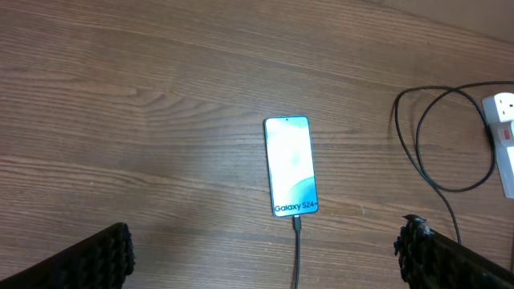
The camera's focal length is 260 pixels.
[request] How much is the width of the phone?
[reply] 7.4 centimeters
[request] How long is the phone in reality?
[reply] 15.7 centimeters
